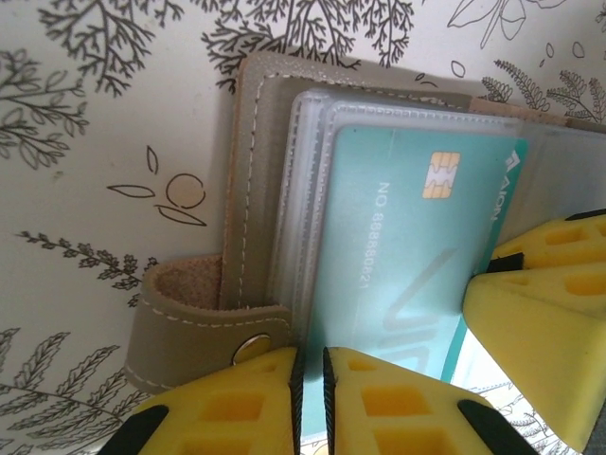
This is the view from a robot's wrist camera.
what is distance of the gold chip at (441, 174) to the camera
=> roughly 3.4 in
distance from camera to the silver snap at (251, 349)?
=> roughly 3.1 in
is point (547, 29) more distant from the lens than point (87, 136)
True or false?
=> true
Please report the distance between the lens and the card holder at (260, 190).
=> roughly 3.0 in
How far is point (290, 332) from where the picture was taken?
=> roughly 3.4 in
